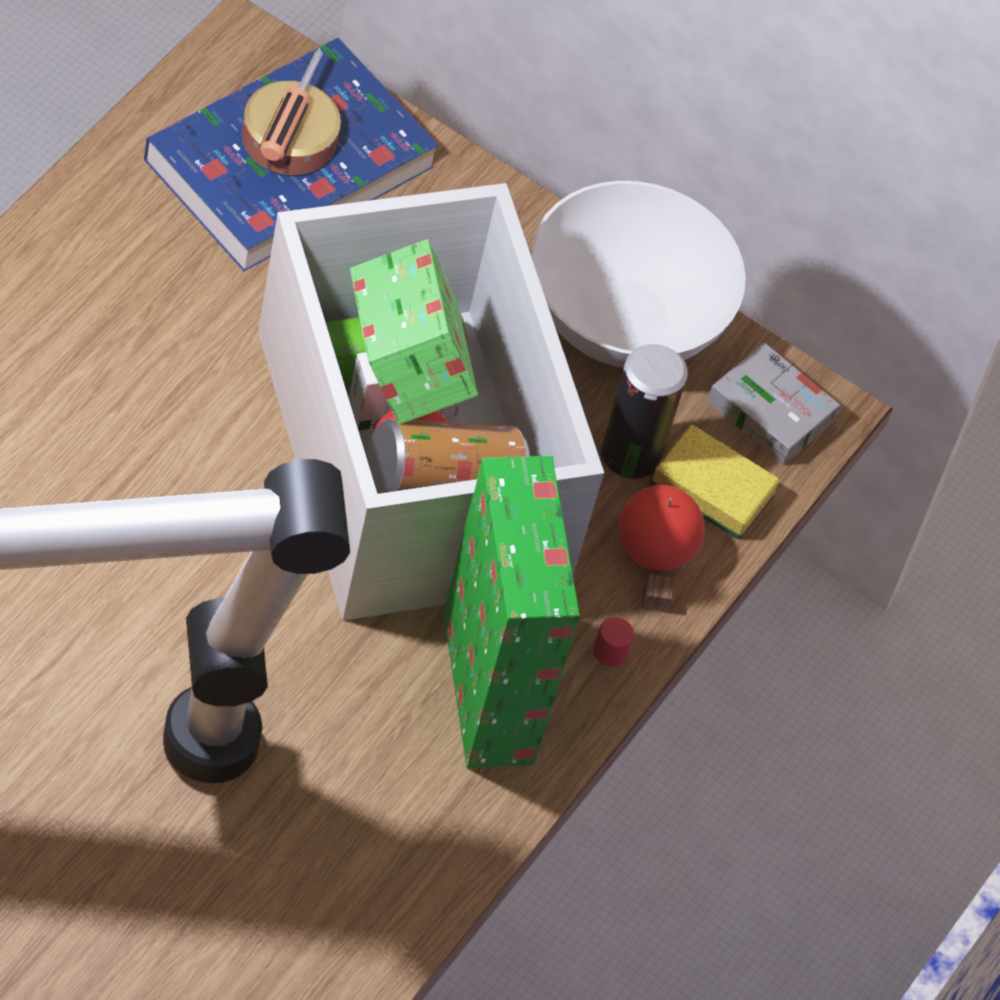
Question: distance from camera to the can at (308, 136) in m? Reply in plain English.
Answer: Close to 3.68 metres.

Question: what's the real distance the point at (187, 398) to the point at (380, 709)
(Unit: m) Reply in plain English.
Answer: I'd say 0.34 metres.

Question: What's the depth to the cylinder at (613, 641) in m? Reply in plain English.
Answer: It's 3.47 metres away.

